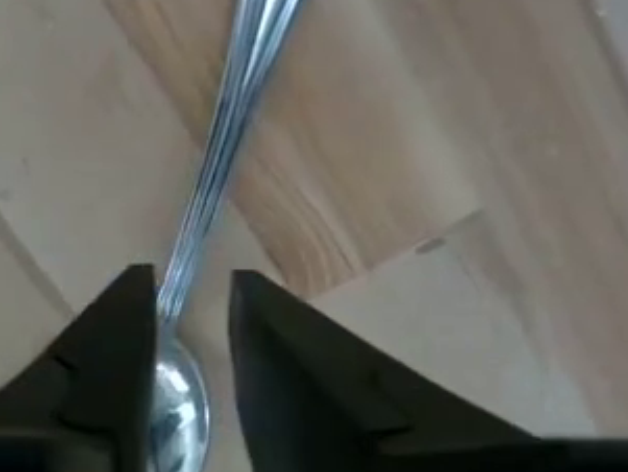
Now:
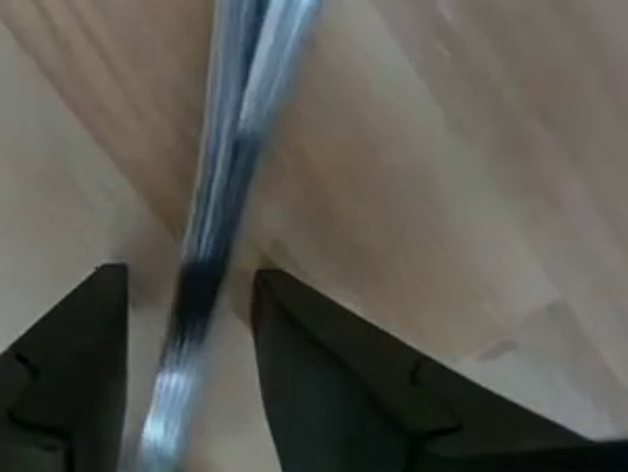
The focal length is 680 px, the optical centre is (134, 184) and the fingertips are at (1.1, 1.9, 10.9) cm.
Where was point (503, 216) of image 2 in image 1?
[442, 139]
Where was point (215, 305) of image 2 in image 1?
[215, 207]
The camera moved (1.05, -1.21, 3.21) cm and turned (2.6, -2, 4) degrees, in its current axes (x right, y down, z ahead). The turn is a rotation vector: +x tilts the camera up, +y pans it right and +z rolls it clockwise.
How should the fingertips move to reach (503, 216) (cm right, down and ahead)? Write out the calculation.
Same point in image 1: (442, 139)
Lens distortion: small
Without the rotation = (442, 139) rotated by (-2.6, 2, -4) degrees = (467, 147)
Shift in y = 147 − 216 = -69 px
Pixels from centre = 147 − 184 = -37 px
Depth = (focal length × move down − pixels from centre × move ahead) ÷ shift = (680 × (-1.21) − (-37) × 3.21) ÷ (-69) = (-822.8 − (-118.77)) ÷ (-69) = -704.03 ÷ (-69) = 10.2 cm
Right of the camera = (x − centre x) × depth ÷ focal length = (503 − 134) × 10.2 ÷ 680 = 5.5 cm
Down from the camera = (y − centre y) × depth ÷ focal length = (216 − 184) × 10.2 ÷ 680 = 0.5 cm
Offset = (right, down, depth) − fingertips = (5.5, 0.5, 10.2) − (1.1, 1.9, 10.9) = (4.4, -1.4, -0.7) cm
Is that point where the fingertips would close? maybe
